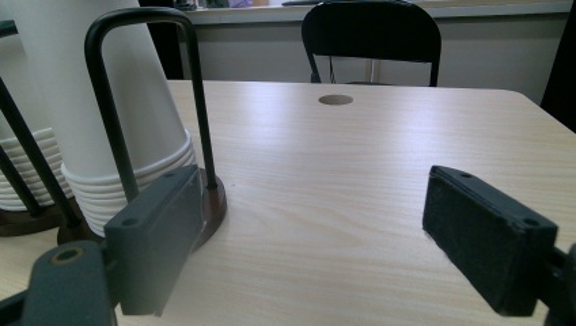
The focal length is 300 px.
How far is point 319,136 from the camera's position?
316 millimetres

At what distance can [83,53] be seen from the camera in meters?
0.132

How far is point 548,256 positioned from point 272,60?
158.0cm

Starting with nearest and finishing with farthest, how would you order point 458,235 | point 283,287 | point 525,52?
point 458,235 < point 283,287 < point 525,52

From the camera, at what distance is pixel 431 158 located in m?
0.264

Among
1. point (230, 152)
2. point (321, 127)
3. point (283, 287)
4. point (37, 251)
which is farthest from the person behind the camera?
point (321, 127)

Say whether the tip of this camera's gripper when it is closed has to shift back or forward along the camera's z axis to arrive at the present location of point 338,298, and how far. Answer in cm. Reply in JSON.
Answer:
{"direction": "forward", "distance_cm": 3.5}

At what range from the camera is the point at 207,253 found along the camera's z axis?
17.8 centimetres

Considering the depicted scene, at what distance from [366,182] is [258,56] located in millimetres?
1451

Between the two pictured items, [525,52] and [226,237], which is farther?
[525,52]

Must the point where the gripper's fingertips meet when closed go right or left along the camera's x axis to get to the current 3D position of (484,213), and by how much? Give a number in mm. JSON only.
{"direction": "right", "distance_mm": 40}

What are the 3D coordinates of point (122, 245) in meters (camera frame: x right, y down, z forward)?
(-0.035, 0.018, 0.062)

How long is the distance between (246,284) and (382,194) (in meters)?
0.119

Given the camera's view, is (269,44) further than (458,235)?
Yes

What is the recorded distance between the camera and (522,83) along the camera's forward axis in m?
1.283

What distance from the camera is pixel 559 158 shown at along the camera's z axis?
25.2cm

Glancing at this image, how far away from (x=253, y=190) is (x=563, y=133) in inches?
12.27

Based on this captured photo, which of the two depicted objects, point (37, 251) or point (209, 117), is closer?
point (37, 251)

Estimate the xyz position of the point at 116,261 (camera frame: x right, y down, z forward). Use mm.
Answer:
(-37, 21, 63)

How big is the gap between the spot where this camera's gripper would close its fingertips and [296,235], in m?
0.085

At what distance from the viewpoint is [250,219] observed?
0.204 metres

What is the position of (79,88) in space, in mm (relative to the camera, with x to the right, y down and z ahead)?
(-97, -34, 137)

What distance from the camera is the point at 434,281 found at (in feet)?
0.499

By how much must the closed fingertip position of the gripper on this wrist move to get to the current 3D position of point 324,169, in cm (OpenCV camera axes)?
(2.3, -0.1, 14.4)

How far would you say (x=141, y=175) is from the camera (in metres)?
0.160

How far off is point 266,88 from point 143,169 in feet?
1.164

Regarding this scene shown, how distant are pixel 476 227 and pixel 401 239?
0.111 m
